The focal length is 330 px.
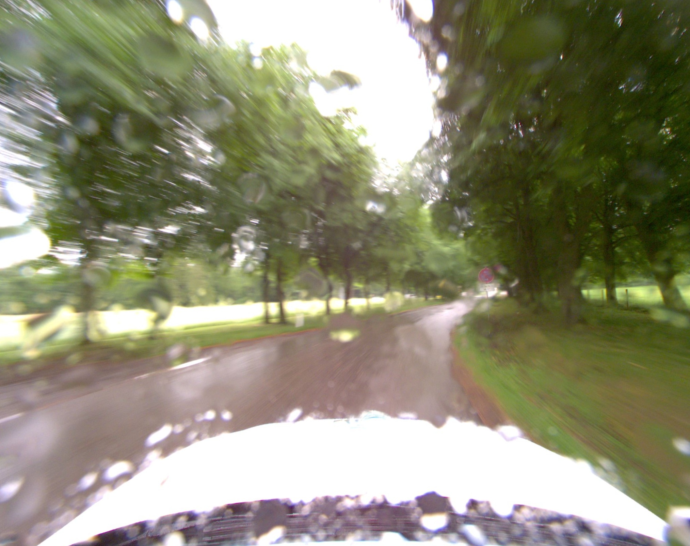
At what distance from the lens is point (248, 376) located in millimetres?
6126

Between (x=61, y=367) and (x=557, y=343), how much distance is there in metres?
13.0

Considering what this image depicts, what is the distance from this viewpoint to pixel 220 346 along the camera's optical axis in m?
10.1

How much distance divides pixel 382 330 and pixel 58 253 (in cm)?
1694

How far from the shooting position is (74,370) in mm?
7374

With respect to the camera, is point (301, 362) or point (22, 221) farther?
point (22, 221)

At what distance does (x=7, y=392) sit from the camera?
554 cm

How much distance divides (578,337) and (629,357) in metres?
3.39

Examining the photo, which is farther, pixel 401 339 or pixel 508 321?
pixel 508 321

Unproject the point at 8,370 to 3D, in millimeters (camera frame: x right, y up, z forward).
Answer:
(-7858, -2267, 7827)

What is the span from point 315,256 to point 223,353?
2453 centimetres

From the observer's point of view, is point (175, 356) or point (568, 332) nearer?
point (175, 356)

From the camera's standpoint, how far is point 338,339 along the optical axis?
416 inches

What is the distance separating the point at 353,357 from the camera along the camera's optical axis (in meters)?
7.82

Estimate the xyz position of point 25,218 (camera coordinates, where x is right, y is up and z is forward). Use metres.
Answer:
(-13.90, 2.29, 14.97)

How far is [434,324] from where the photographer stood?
593 inches

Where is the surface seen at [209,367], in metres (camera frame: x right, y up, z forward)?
(-2.82, -1.95, 6.86)

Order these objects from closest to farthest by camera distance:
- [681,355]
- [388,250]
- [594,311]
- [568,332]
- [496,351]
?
[681,355] < [496,351] < [568,332] < [594,311] < [388,250]

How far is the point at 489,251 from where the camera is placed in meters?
26.6

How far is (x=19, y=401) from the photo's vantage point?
198 inches

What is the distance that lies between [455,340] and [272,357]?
546 centimetres

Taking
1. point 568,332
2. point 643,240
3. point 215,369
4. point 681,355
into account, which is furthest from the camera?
point 643,240

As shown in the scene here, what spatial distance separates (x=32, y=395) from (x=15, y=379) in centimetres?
241
